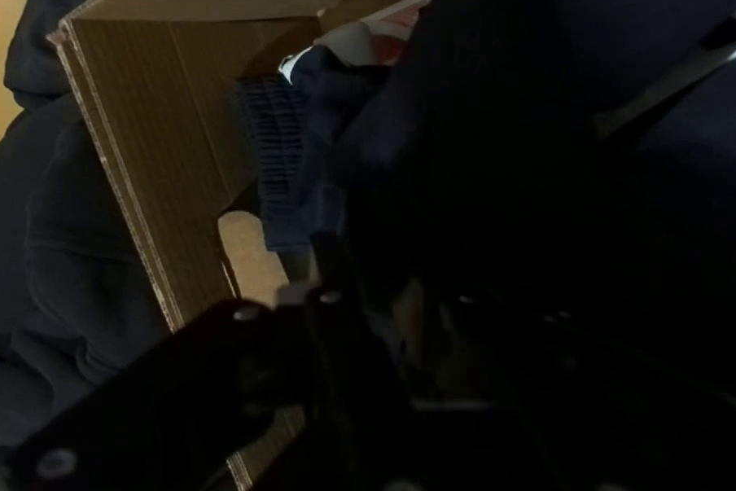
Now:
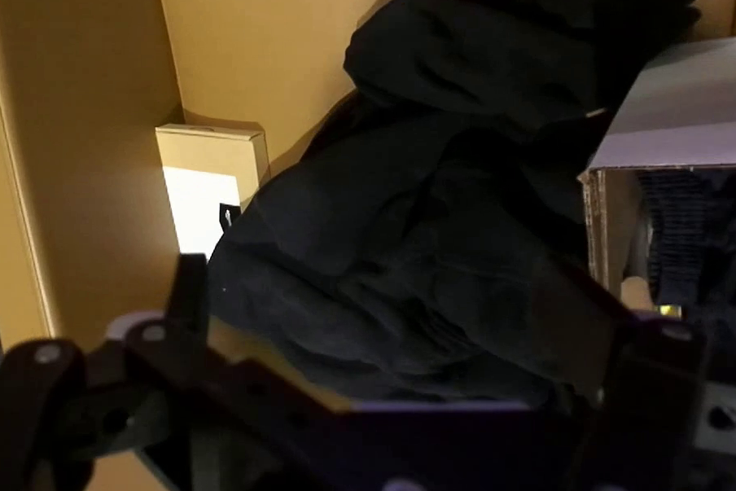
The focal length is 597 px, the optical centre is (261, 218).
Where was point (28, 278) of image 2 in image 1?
out of view
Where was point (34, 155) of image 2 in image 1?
out of view
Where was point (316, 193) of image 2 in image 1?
out of view
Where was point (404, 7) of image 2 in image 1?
out of view
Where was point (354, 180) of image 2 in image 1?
[0, 198]
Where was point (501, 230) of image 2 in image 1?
[106, 195]
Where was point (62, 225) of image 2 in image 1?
out of view
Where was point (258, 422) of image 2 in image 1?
on the gripper
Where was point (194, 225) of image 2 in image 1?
out of view
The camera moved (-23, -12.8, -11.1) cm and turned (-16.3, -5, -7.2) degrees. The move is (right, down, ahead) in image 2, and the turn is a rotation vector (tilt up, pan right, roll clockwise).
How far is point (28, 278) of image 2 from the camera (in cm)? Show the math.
In image 1: out of view, so can't triangulate
Depth ≈ 63.4 cm
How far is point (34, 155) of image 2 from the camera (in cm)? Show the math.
In image 1: out of view, so can't triangulate
Depth ≈ 60.4 cm
